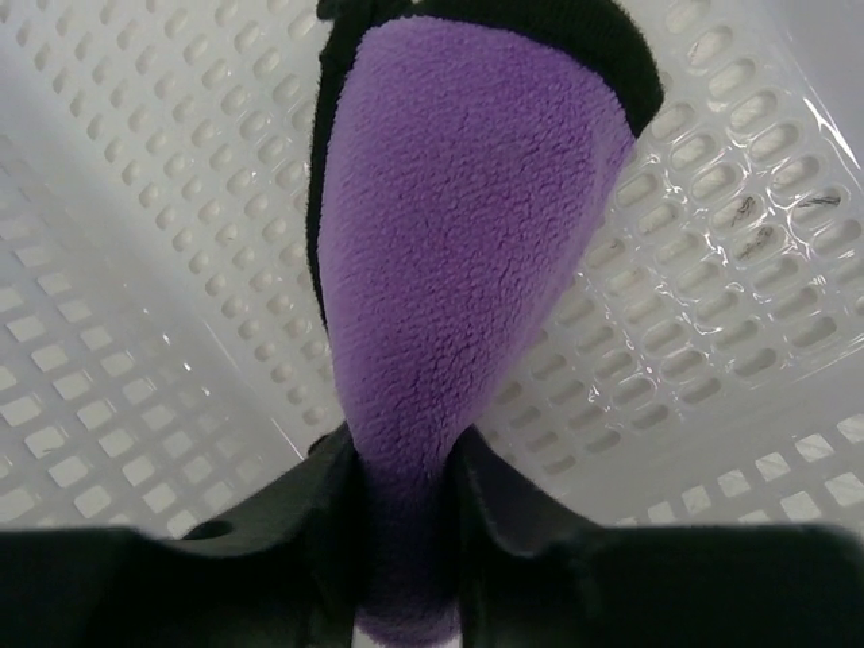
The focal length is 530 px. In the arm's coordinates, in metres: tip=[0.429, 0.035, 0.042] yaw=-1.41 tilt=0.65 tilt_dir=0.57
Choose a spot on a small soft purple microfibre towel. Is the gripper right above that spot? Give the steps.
Small soft purple microfibre towel: pixel (481, 147)
Going straight down, the gripper lands at: (435, 386)
Gap right in the picture ≈ 0.025 m
Gap up in the picture ≈ 0.069 m
Picture right, in the arm's axes = (cos(yaw), sin(yaw)) = (cos(-1.41), sin(-1.41)) = (0.160, -0.987)
Picture up, in the arm's axes = (-sin(yaw), cos(yaw)) = (0.987, 0.160)
Move = gap right · picture right + gap up · picture up = 0.025 · (0.160, -0.987) + 0.069 · (0.987, 0.160) = (0.072, -0.014) m
Target = tip + move = (0.429, 0.035) + (0.072, -0.014) = (0.501, 0.021) m
Length of the move = √(0.072² + (-0.014)²) = 0.073 m
Lined up (within 0.02 m)? 0.073 ≥ 0.02, so no
